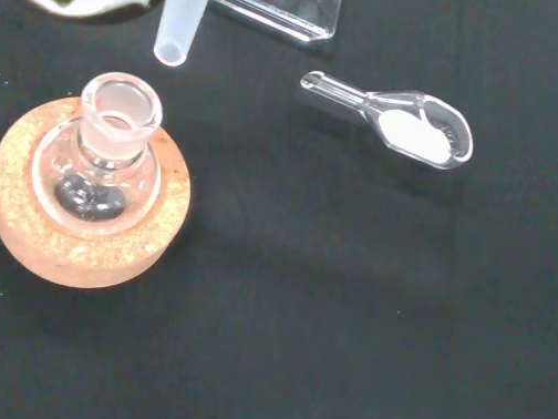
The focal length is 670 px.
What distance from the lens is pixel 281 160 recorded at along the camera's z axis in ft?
1.175

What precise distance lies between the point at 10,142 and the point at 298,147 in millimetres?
148

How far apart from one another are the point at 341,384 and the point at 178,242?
0.103 metres

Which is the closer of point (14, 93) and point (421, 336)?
point (14, 93)

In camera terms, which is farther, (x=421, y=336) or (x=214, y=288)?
(x=421, y=336)

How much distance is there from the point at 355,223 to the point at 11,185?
17.3 cm

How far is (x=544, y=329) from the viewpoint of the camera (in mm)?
382

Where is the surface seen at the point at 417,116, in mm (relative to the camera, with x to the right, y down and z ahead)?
(79, -53, 386)

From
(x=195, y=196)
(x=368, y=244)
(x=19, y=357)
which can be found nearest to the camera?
(x=19, y=357)

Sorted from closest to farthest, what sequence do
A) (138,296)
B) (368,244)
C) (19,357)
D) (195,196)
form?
(19,357) < (138,296) < (195,196) < (368,244)

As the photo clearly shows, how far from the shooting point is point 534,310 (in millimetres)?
384

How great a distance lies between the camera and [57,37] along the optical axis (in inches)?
13.23

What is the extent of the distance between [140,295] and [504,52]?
30.2cm

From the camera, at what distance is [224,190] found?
0.339 m

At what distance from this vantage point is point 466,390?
1.142 feet

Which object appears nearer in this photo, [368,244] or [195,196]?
[195,196]

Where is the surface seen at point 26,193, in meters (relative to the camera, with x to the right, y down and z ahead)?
(-0.100, -0.006, 0.272)

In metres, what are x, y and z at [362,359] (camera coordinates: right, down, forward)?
(0.041, 0.074, 0.332)

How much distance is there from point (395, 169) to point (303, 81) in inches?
2.84

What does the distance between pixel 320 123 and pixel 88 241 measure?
155 mm

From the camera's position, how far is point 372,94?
0.377 meters

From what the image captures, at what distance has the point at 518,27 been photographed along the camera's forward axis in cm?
47.4

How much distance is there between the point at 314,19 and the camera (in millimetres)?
402
